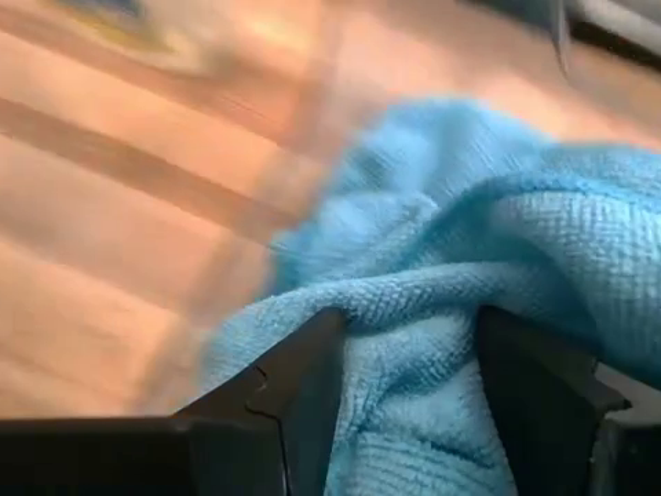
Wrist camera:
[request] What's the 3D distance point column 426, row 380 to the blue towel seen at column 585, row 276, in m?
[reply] It comes to 0.044 meters.
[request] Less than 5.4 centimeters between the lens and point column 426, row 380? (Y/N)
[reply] N
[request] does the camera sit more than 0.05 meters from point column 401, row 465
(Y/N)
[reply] Y
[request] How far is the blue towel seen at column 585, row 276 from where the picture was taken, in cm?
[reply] Its depth is about 8.6 centimeters.
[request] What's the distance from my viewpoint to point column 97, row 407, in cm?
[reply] 20.1 centimeters from the camera.
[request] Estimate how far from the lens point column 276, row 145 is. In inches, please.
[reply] Maybe 8.0 inches.
